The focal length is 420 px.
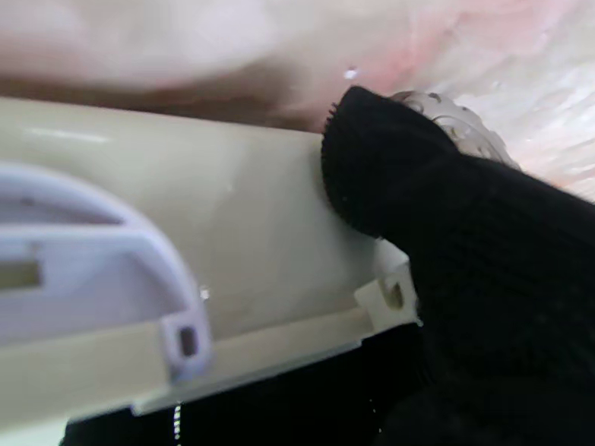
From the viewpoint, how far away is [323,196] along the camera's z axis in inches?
4.22

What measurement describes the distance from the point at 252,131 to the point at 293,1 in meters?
0.029

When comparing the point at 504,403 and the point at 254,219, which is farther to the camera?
the point at 254,219

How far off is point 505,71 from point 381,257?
8.1 cm

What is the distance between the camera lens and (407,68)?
12.0cm

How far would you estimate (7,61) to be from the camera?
0.083m

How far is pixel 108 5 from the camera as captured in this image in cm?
7.8

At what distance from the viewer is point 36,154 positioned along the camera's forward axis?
71 millimetres

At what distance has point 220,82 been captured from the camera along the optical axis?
0.103 metres

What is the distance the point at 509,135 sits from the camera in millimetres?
185

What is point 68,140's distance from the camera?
0.244 feet

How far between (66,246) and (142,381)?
0.023 m

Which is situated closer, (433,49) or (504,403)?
(504,403)

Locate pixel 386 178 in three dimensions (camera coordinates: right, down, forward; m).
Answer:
(0.017, -0.008, 0.079)

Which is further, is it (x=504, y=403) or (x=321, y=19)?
(x=321, y=19)

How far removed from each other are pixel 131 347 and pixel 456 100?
13.1 centimetres

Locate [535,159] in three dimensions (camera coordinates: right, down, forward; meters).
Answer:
(0.132, -0.035, 0.225)
